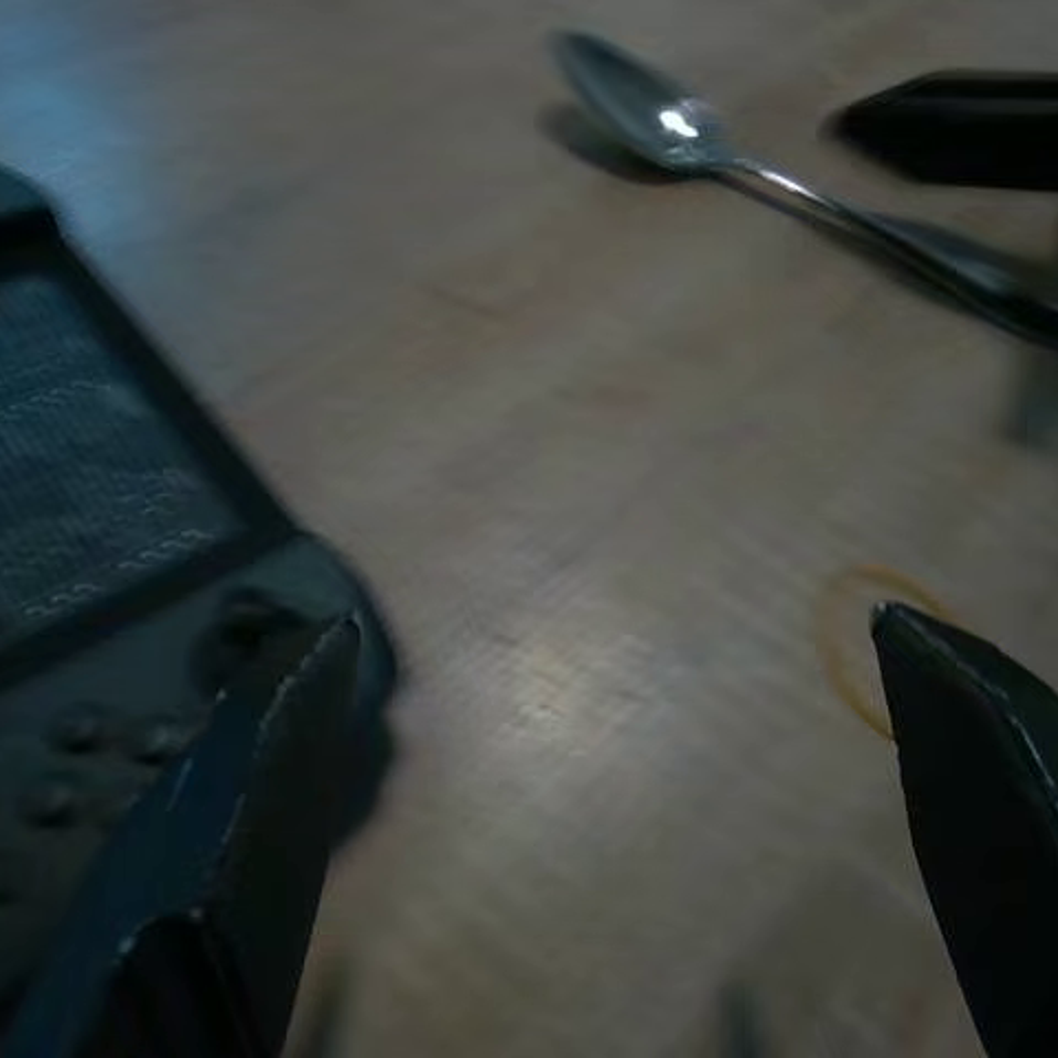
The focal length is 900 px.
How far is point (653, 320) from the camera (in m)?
0.249
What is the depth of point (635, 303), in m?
0.253
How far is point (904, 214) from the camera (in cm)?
28.5
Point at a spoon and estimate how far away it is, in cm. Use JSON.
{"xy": [657, 120], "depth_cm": 29.0}
